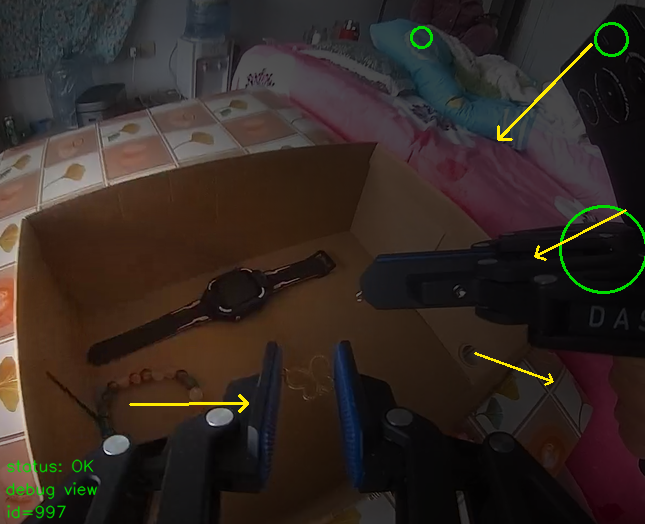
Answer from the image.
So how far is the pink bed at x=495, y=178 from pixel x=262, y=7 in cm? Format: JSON {"answer_cm": 193.4}
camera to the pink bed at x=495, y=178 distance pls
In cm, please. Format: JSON {"answer_cm": 49.2}
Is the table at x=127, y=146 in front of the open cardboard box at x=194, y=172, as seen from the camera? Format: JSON {"answer": false}
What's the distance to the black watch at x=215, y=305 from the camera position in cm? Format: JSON {"answer_cm": 26.0}
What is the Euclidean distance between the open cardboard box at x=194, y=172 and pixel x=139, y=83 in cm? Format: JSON {"answer_cm": 192.6}
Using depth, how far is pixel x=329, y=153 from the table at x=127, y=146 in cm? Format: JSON {"answer_cm": 34.1}
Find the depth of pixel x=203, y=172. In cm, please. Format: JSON {"answer_cm": 22.8}
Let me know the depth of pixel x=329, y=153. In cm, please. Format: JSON {"answer_cm": 28.0}
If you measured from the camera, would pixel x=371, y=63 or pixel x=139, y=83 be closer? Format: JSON {"answer": "pixel x=371, y=63"}
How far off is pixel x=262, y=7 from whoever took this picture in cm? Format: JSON {"answer_cm": 162.5}
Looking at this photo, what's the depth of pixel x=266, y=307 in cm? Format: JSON {"answer_cm": 28.4}
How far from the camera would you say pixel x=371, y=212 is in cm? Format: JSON {"answer_cm": 33.4}
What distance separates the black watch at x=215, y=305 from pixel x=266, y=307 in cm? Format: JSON {"answer_cm": 4.5}
